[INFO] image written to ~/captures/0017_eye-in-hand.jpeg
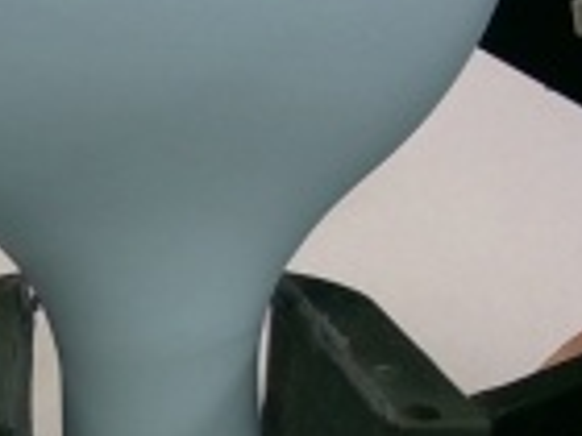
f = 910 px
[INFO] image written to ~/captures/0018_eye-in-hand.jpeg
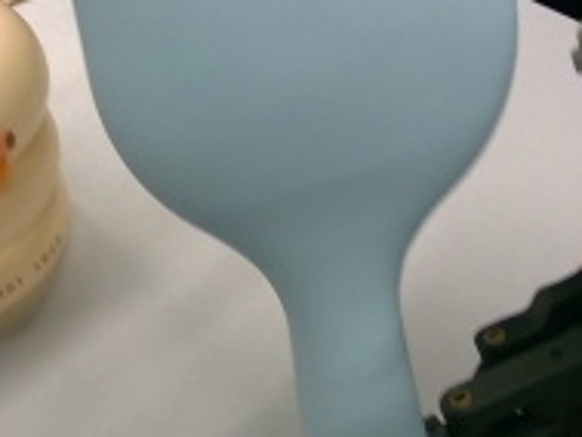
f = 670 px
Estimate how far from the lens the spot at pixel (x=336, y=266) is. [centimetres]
11.4 cm.
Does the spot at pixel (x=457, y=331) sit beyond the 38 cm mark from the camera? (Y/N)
N.
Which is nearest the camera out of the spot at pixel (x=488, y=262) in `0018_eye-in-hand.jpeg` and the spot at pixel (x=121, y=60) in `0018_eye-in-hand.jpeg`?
The spot at pixel (x=121, y=60) in `0018_eye-in-hand.jpeg`.
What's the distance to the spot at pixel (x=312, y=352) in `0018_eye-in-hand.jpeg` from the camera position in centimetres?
12.0 cm.
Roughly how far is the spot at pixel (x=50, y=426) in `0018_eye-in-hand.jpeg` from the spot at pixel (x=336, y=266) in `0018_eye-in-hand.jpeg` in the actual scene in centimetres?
16.0 cm.
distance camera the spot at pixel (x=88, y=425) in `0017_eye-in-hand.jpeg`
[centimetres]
8.6 cm.
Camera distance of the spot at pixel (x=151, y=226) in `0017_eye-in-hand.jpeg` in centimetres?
8.3 cm.
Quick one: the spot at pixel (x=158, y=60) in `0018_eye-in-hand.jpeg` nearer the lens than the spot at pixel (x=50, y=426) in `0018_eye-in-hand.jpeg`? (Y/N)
Y.
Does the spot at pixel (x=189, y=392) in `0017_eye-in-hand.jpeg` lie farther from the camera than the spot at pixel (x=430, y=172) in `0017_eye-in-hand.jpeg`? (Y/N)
N.
